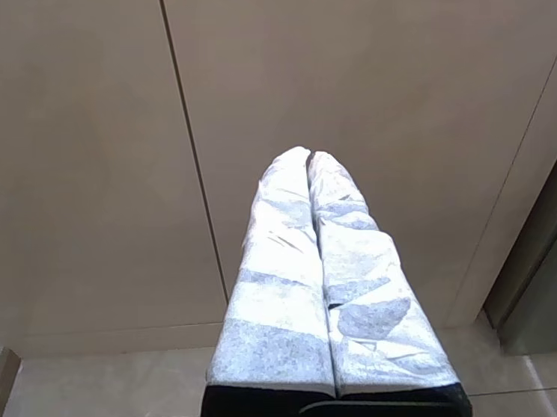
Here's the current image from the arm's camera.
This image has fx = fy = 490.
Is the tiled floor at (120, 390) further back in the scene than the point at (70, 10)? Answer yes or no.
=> Yes
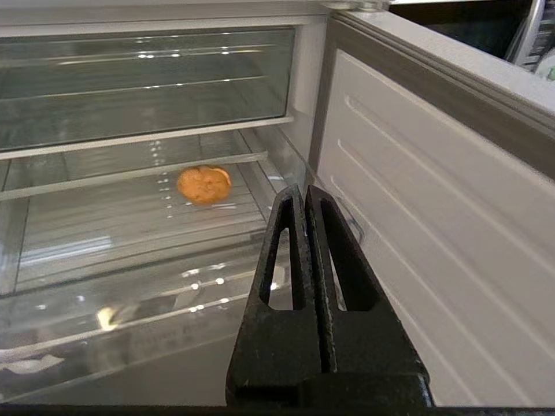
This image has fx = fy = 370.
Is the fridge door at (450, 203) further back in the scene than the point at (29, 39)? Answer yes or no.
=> No
